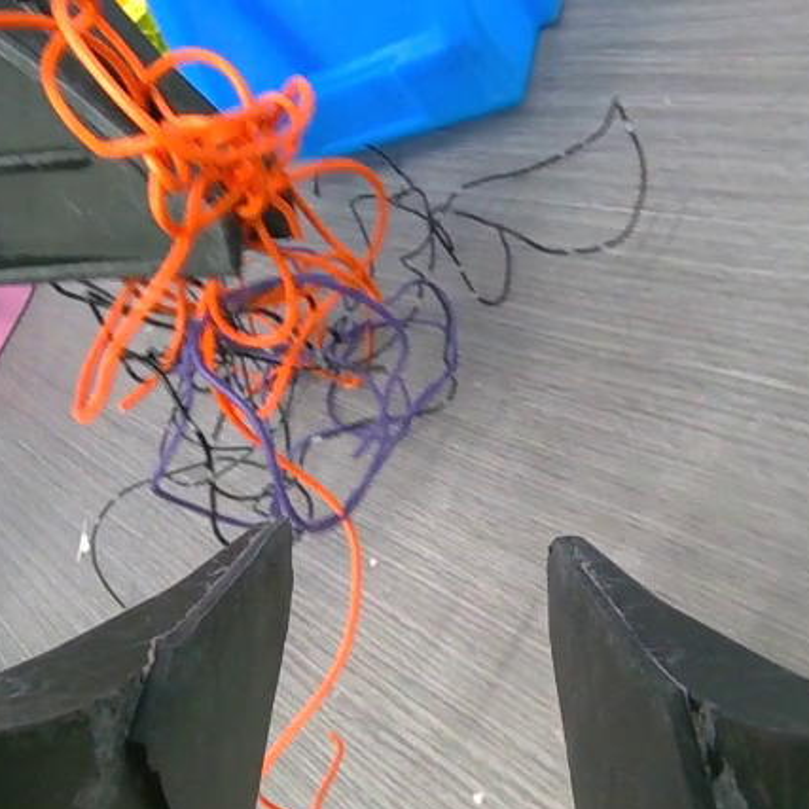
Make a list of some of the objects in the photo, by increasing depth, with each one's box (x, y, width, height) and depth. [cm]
purple cord: [152, 273, 306, 259]; 33.3 cm
black cord: [51, 99, 597, 509]; 38.8 cm

